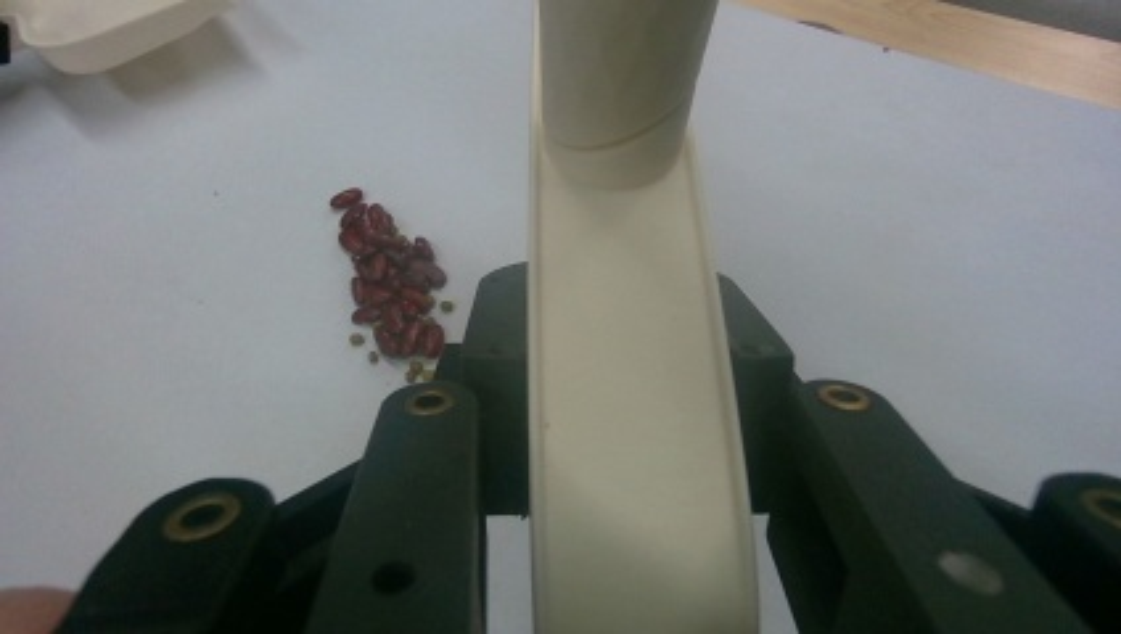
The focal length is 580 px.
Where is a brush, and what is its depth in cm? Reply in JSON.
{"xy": [630, 387], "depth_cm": 7.4}
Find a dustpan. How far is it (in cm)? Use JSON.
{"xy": [104, 27], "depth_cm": 32.7}
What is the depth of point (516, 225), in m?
0.26
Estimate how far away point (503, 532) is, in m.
0.19
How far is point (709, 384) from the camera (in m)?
0.07
